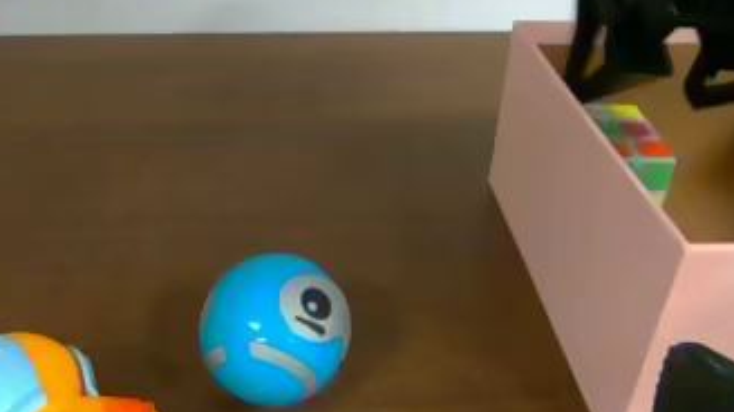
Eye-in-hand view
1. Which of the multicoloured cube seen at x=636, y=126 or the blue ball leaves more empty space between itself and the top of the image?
the blue ball
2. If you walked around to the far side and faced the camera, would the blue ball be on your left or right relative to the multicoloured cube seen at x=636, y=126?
right
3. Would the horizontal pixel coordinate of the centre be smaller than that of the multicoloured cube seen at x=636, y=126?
yes
